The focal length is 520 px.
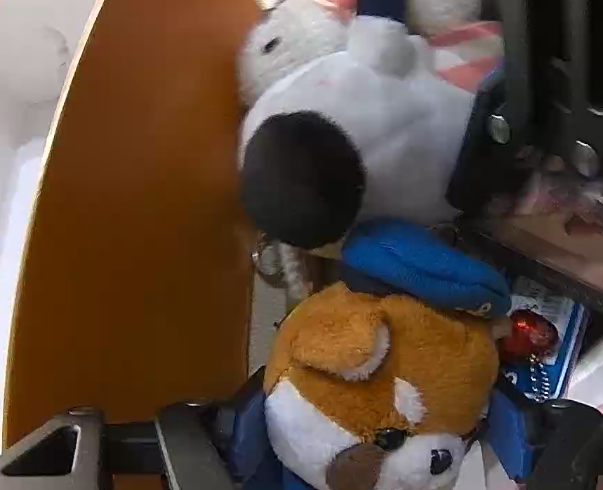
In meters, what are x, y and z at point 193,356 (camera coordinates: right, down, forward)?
(-0.042, 0.042, 0.194)

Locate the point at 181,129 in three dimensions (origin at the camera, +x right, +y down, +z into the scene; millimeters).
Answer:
(-48, -45, 201)

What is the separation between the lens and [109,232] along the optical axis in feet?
0.541

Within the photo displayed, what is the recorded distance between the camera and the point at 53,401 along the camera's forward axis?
0.136 m

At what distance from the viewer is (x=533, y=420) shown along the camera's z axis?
94 mm

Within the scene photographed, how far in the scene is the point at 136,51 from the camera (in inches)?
7.01

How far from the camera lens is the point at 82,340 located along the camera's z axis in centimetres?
15.0

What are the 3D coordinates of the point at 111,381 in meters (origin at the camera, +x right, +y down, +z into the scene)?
(-0.062, 0.043, 0.158)

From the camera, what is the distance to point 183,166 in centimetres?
20.1

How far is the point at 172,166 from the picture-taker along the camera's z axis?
7.67 inches

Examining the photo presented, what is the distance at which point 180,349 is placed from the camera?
0.188 m

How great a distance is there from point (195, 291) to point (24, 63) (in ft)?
0.811

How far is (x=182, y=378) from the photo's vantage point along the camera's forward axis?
0.615 feet

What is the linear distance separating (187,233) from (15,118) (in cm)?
23.4
